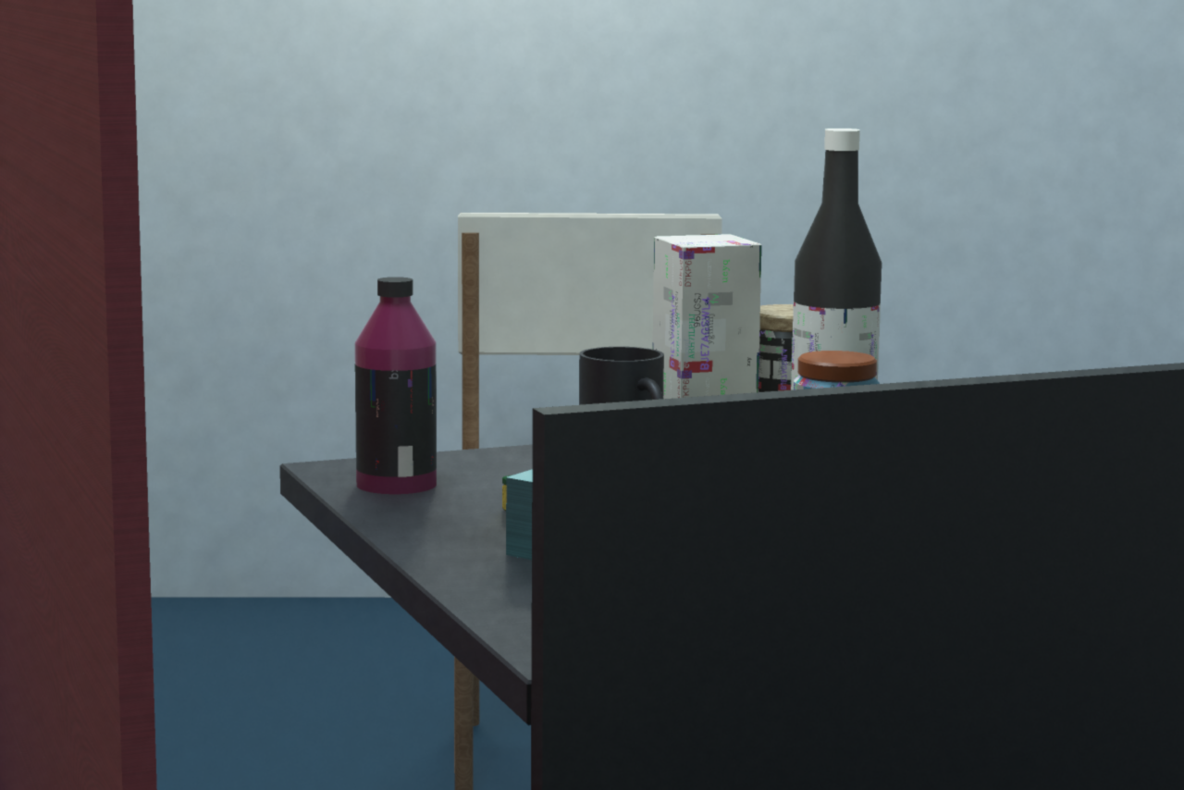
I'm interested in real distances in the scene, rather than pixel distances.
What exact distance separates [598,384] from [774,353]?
21.1 centimetres

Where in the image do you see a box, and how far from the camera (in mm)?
(707,314), 1932 mm

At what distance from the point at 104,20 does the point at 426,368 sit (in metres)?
0.68

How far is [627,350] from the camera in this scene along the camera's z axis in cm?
192.5

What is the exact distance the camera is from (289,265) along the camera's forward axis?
4.21 meters

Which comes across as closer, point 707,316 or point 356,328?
point 707,316

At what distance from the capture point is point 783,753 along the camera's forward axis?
1.38 m

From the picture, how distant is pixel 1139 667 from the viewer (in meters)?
1.47

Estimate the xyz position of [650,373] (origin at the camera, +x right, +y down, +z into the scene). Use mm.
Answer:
(50, -19, 1868)

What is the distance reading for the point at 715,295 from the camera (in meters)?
1.93

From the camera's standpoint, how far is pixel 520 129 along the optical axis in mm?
4168

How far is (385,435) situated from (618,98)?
2.42 metres

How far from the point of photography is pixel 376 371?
71.69 inches

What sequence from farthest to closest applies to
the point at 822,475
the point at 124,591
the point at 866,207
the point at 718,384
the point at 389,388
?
the point at 866,207
the point at 718,384
the point at 389,388
the point at 822,475
the point at 124,591

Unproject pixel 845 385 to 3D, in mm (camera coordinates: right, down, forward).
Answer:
(197, -8, 1697)

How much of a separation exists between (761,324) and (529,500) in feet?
1.46

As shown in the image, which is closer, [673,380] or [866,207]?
[673,380]

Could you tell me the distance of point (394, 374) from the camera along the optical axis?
1.82 meters
